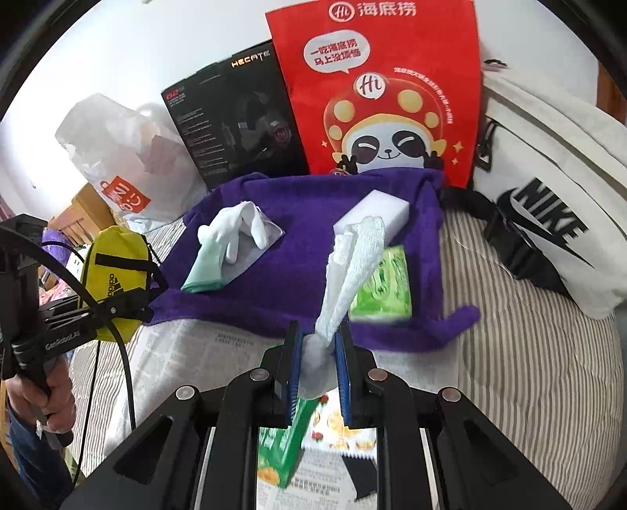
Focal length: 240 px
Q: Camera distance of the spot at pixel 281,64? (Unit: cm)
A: 21.0 cm.
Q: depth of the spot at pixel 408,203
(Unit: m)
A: 0.255 m.
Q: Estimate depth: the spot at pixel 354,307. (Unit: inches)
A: 7.9 in.
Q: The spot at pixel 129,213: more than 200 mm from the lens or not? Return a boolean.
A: True
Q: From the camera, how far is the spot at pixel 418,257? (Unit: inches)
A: 9.4 in.
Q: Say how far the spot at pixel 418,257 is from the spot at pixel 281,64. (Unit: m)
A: 0.275 m.
